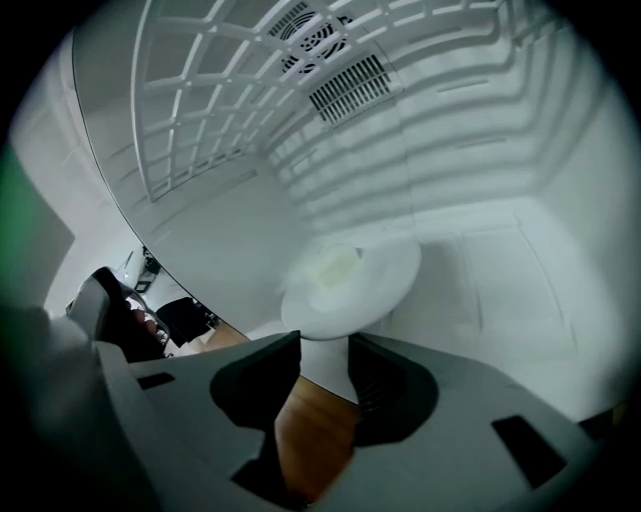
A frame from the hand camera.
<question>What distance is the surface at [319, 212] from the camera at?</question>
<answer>Around 244 millimeters.</answer>
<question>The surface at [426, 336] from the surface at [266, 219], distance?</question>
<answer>About 257 millimeters.</answer>
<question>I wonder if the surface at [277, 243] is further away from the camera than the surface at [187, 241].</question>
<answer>yes</answer>
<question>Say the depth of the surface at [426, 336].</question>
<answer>116 millimeters, roughly.</answer>
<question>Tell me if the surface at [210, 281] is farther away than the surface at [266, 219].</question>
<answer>no</answer>
